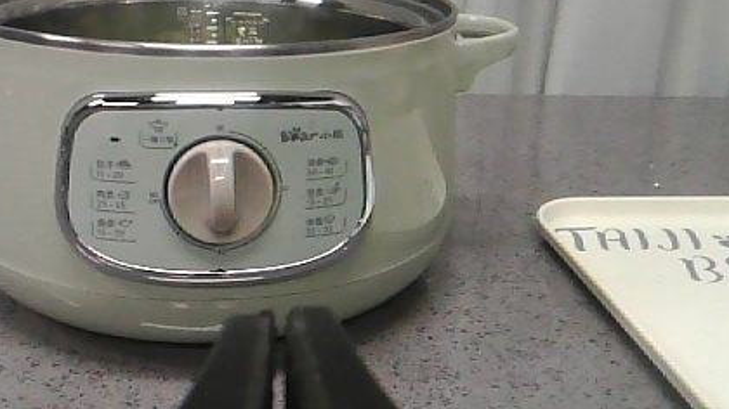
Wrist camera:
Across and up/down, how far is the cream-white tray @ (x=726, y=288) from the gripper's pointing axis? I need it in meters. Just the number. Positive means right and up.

[0.227, -0.144]

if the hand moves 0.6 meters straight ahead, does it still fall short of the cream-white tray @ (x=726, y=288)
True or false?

false

